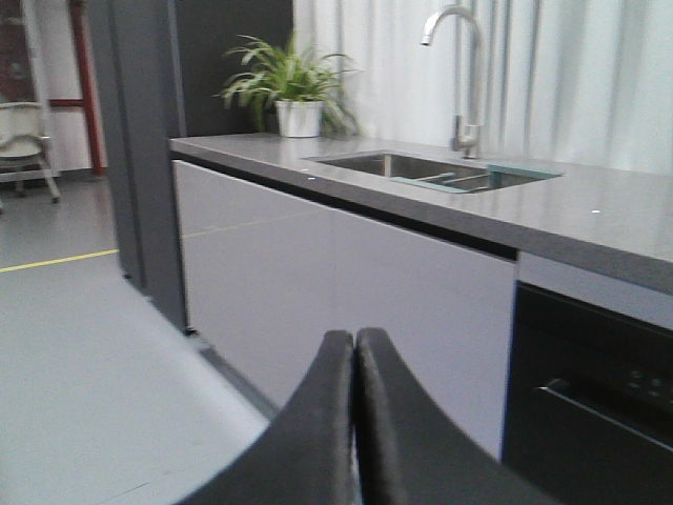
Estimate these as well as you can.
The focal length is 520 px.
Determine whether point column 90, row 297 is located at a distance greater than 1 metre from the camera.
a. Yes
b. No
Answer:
a
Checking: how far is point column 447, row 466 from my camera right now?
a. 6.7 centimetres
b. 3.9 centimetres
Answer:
a
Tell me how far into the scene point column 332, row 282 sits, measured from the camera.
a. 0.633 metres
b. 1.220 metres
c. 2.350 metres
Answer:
b
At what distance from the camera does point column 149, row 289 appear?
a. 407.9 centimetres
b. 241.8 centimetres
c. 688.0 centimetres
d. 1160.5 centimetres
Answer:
b
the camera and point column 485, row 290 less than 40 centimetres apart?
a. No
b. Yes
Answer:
a
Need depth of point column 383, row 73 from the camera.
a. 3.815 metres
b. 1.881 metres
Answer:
b
